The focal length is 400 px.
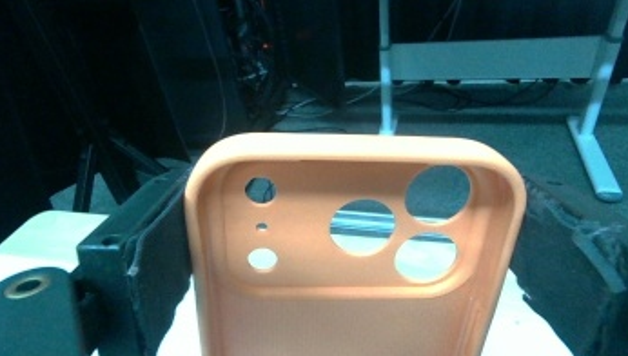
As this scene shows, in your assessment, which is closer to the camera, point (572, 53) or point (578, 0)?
point (572, 53)

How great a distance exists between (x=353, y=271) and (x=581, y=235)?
0.048 meters

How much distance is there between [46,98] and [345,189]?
1.493 meters

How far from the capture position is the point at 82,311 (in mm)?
63

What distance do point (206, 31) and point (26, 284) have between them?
132.7 centimetres

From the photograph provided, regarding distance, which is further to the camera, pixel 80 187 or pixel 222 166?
pixel 80 187

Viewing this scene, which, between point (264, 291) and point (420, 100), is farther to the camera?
point (420, 100)

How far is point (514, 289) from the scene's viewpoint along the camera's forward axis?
34.4 cm

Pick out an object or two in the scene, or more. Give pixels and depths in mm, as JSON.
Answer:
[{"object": "orange phone case", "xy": [358, 260], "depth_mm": 96}]

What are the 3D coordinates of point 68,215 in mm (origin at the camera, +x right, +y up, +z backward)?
(-333, -50, -528)

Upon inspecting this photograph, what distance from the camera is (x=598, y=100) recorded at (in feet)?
4.593

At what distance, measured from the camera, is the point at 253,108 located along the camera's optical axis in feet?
5.651

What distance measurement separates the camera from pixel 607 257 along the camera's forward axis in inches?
2.68

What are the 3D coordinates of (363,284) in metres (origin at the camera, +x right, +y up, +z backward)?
(0.012, -0.027, -0.100)

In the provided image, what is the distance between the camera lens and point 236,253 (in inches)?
3.71

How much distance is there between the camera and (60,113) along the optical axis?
1.320m

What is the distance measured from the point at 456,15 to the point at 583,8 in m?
0.504

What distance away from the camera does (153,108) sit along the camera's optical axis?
135.6 centimetres
